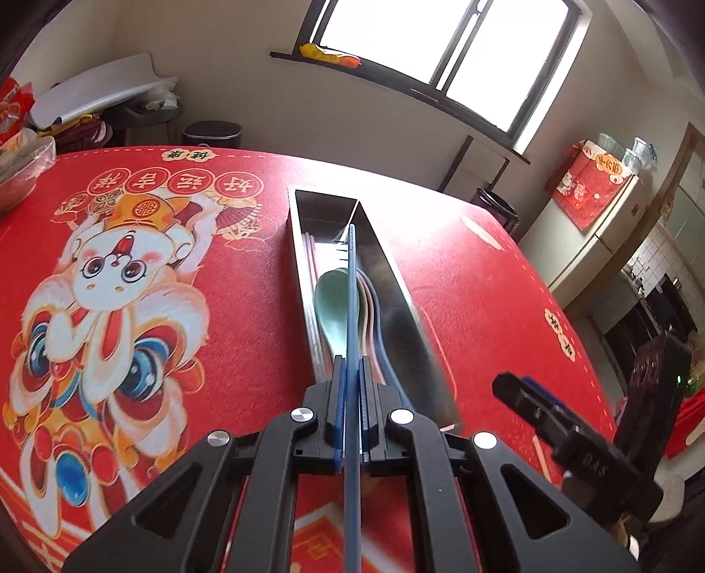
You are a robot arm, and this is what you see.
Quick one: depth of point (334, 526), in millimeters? The distance from the camera to point (334, 526) is 127 millimetres.
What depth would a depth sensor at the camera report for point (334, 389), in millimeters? The camera is separated from point (334, 389) by 97 millimetres.
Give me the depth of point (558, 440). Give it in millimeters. Measured from the camera, point (558, 440) is 87 millimetres away.
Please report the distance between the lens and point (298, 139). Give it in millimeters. From where the picture was taken, point (298, 139) is about 1050 millimetres away.
